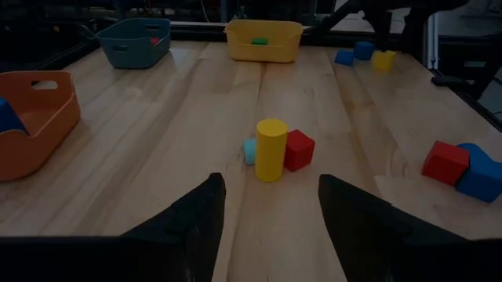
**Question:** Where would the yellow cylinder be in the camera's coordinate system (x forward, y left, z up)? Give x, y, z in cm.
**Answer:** (23.3, -1.7, 1.4)

